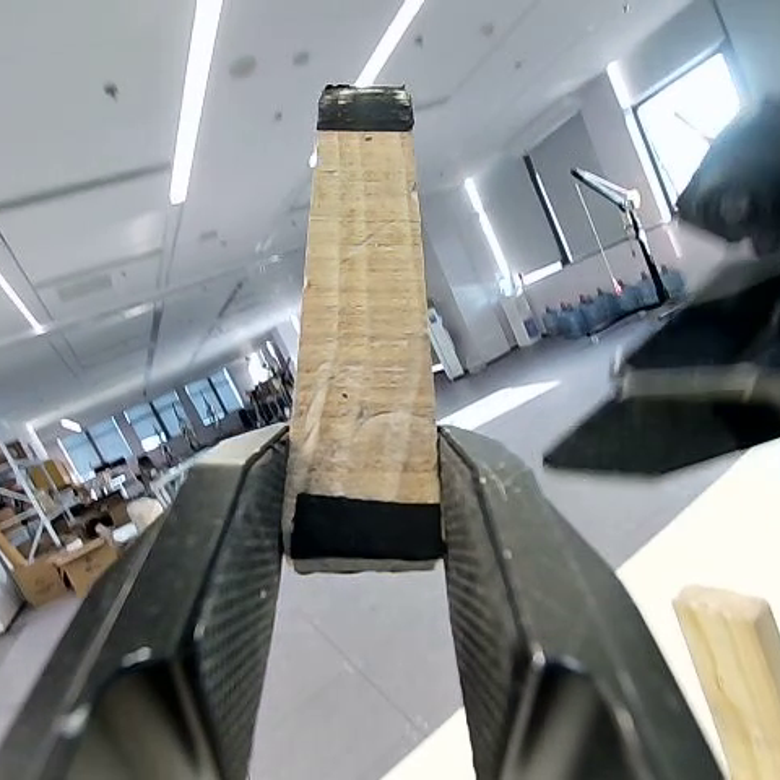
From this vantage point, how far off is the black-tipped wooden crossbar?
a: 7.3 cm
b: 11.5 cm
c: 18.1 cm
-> b
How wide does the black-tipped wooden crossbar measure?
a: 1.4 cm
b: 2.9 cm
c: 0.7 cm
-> b
